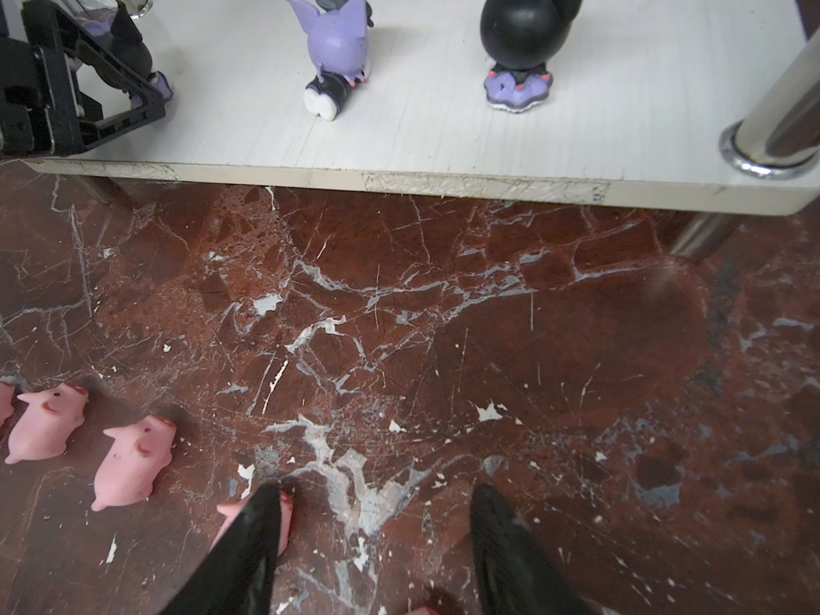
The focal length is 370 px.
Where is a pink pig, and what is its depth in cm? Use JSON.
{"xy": [139, 455], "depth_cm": 20.2}
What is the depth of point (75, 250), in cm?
33.1
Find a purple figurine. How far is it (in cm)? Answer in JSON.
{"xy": [338, 42], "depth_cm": 19.9}
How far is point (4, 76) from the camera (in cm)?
17.0
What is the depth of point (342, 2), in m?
0.198
